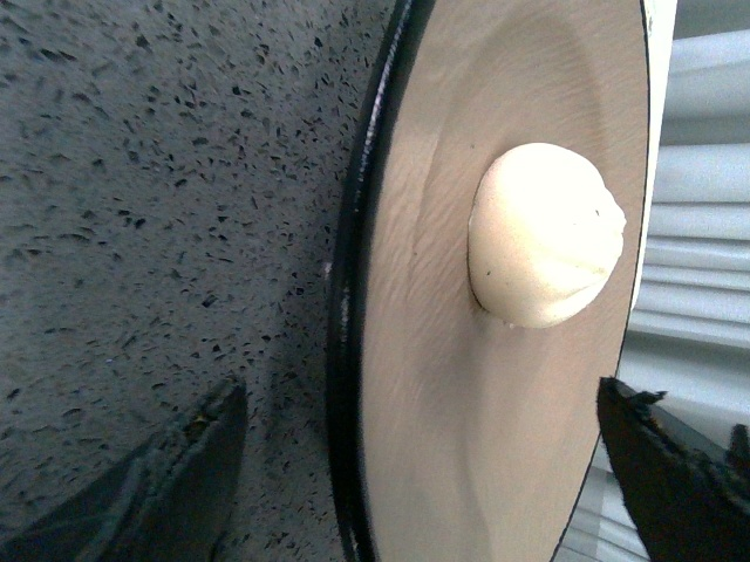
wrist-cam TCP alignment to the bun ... Right 1.5in, up 0.8in
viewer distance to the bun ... 4.9in
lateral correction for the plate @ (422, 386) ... Right 0.2in
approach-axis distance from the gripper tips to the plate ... 0.9in
